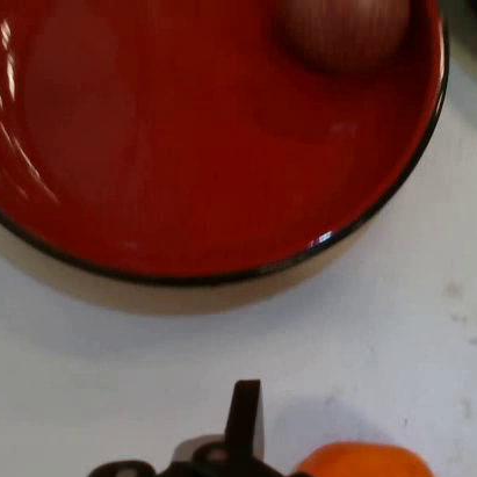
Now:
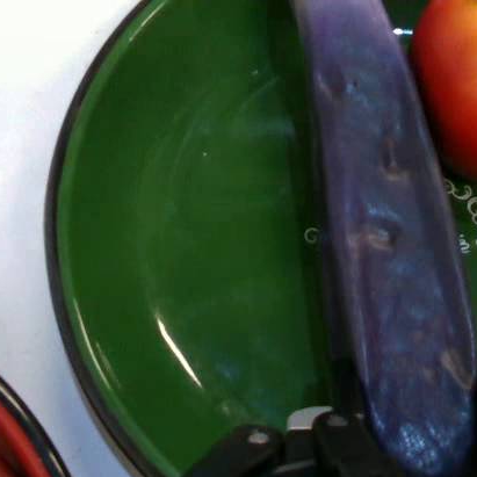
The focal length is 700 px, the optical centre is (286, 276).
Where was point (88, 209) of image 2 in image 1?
out of view
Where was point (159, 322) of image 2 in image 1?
out of view
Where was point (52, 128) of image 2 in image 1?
out of view
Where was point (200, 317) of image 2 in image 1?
out of view
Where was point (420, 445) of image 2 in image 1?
out of view
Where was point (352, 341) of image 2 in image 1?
out of view
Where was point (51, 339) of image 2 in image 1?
out of view
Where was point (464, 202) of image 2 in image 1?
out of view
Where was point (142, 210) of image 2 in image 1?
out of view
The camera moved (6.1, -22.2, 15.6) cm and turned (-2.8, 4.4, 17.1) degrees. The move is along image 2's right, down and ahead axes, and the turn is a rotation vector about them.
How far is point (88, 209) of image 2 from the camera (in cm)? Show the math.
In image 1: out of view, so can't triangulate
Depth by eye ≈ 21.9 cm
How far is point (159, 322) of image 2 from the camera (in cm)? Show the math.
In image 1: out of view, so can't triangulate
Depth by eye ≈ 22.7 cm
